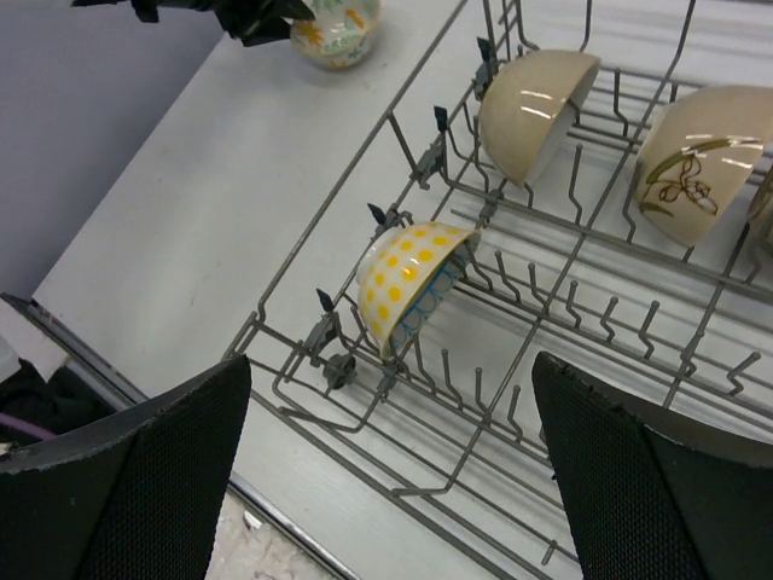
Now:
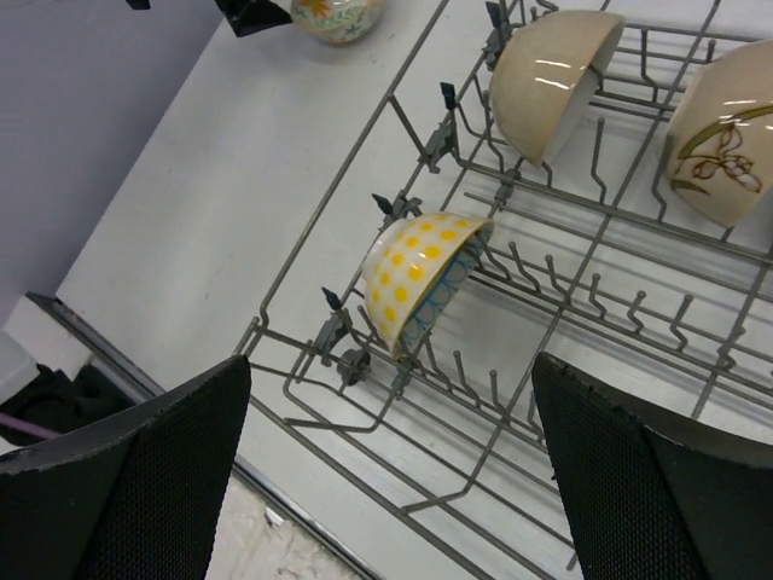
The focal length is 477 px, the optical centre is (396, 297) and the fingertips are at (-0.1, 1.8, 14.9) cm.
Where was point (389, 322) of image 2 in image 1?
[382, 320]
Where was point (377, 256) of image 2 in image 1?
[372, 259]
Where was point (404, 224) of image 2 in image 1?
[397, 231]
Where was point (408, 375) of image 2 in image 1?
[394, 378]
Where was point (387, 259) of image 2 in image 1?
[382, 261]
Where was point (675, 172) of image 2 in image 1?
[644, 195]
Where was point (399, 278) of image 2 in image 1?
[393, 279]
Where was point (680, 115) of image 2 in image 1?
[648, 145]
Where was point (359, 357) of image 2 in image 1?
[345, 361]
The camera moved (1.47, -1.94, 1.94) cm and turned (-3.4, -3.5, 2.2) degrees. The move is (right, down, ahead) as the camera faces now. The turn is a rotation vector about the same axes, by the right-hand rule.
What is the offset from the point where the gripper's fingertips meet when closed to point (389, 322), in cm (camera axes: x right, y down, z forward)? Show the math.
Same point in image 1: (382, 320)
Lens distortion: small
Without the rotation = (382, 320) rotated by (3.4, 3.5, -2.2) degrees = (411, 292)
Shift in y = 292 - 322 = -30 px
Pixels from centre = 292 - 297 = -5 px
Depth = (focal length * move down - pixels from centre * move ahead) / shift = (477 * (-1.94) - (-5) * 1.94) / (-30) = (-925.38 - (-9.7)) / (-30) = -915.68 / (-30) = 30.5 cm
Right of the camera = (x - centre x) * depth / focal length = (389 - 396) * 30.5 / 477 = -0.4 cm
Down from the camera = (y - centre y) * depth / focal length = (322 - 297) * 30.5 / 477 = 1.6 cm
From the fingertips = (right, down, depth) - fingertips = (-0.4, 1.6, 30.5) - (-0.1, 1.8, 14.9) = (-0.3, -0.2, 15.6) cm
Between the fingers? no
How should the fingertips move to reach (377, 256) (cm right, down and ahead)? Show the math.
Same point in image 1: (372, 259)
Lens distortion: small
Without the rotation = (372, 259) rotated by (3.4, 3.5, -2.2) degrees = (399, 231)
Shift in y = 231 - 256 = -25 px
Pixels from centre = 231 - 297 = -66 px
Depth = (focal length * move down - pixels from centre * move ahead) / shift = (477 * (-1.94) - (-66) * 1.94) / (-25) = (-925.38 - (-128.04)) / (-25) = -797.34 / (-25) = 31.9 cm
Right of the camera = (x - centre x) * depth / focal length = (377 - 396) * 31.9 / 477 = -1.3 cm
Down from the camera = (y - centre y) * depth / focal length = (256 - 297) * 31.9 / 477 = -2.7 cm
From the fingertips = (right, down, depth) - fingertips = (-1.3, -2.7, 31.9) - (-0.1, 1.8, 14.9) = (-1.2, -4.5, 17.0) cm
Between the fingers? no
